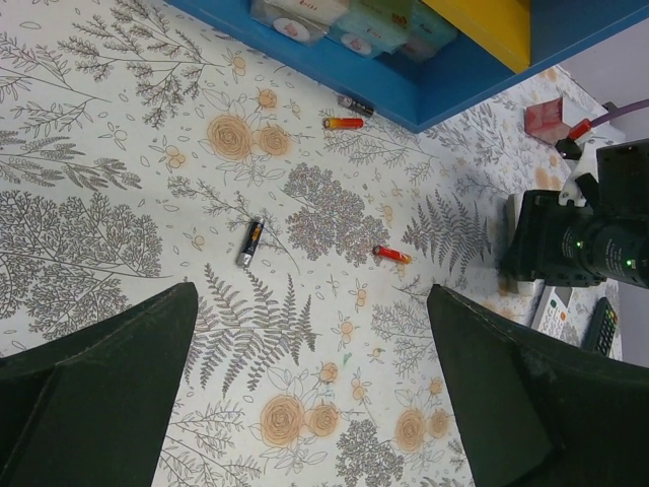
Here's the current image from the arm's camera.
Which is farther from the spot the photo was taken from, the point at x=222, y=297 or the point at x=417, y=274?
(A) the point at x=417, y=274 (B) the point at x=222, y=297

A

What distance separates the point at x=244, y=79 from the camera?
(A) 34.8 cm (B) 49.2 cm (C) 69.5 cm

A

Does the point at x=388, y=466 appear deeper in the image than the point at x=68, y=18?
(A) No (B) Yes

B

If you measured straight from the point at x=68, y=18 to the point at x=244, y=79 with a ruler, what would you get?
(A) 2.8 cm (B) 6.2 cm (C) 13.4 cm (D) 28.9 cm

C

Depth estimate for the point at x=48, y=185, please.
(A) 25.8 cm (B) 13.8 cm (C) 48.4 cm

A

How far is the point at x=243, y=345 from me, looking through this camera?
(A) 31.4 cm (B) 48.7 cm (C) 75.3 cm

A

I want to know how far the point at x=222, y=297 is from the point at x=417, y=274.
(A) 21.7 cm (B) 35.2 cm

A

